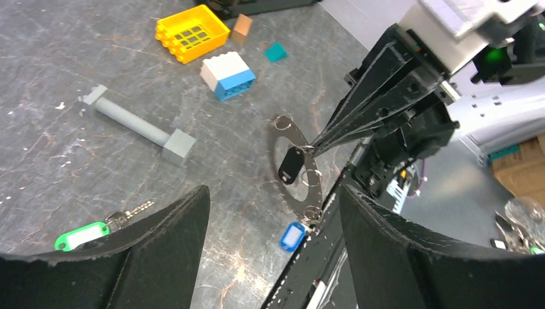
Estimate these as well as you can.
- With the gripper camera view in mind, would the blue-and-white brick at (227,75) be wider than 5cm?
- yes
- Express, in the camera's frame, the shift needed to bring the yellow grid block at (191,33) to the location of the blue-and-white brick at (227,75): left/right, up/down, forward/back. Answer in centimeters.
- right 6.9cm, down 8.4cm, back 4.1cm
